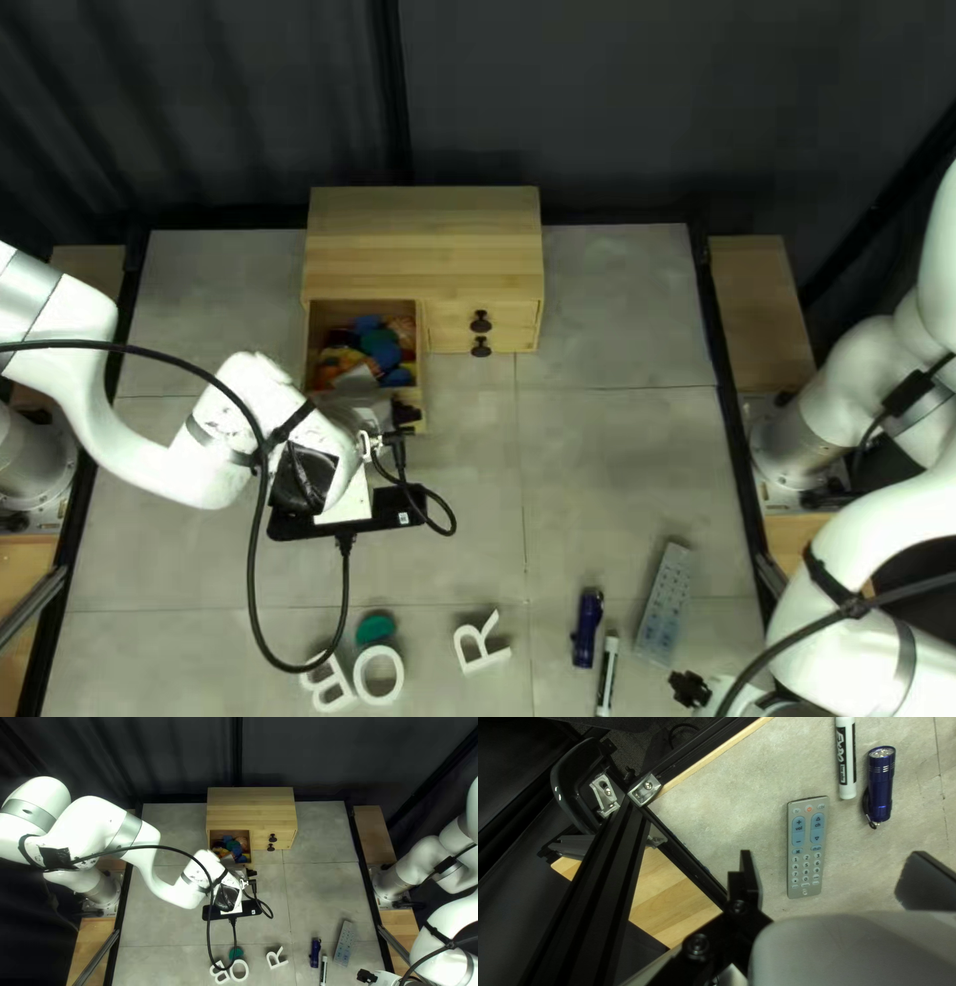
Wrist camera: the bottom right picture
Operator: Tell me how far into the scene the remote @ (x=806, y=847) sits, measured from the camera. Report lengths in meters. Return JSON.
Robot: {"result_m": 0.335}
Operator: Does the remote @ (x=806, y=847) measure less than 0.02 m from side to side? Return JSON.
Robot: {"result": false}
